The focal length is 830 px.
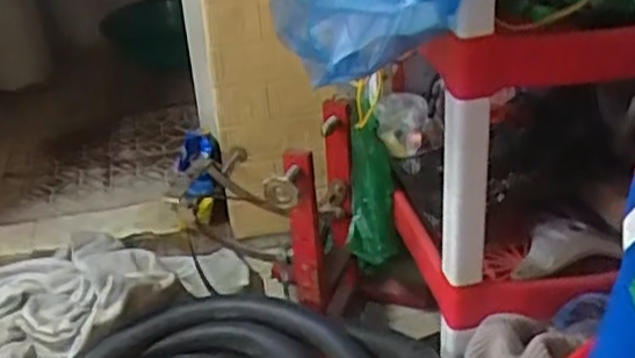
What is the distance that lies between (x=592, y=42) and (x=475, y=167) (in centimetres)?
19.2

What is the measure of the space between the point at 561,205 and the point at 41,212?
985mm

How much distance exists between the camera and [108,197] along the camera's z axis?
163.8 cm

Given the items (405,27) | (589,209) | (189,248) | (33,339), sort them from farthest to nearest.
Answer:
(189,248)
(33,339)
(589,209)
(405,27)

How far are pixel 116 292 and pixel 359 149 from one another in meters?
0.422

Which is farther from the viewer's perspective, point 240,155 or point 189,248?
point 189,248

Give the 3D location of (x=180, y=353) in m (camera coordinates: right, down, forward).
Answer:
(-0.204, 0.261, 1.233)

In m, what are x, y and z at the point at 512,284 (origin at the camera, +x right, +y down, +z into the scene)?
(0.261, 0.141, 1.118)

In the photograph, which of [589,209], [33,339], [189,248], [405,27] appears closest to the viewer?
[405,27]

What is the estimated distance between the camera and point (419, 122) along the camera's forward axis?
120.3 cm

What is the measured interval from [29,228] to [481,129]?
0.957m

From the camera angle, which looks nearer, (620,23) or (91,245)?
(620,23)

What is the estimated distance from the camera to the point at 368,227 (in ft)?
4.285

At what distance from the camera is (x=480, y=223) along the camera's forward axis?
103.8 cm

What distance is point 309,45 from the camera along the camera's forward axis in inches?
36.20

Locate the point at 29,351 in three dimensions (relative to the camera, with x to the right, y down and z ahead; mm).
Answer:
(-458, 274, 1311)

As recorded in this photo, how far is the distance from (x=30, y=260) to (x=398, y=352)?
2.327 ft

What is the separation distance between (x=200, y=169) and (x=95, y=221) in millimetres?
318

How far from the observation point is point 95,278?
1429mm

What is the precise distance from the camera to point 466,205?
1.010m

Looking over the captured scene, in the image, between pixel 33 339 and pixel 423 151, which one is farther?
pixel 33 339

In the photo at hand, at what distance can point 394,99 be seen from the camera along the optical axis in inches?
47.67

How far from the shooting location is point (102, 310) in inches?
48.65
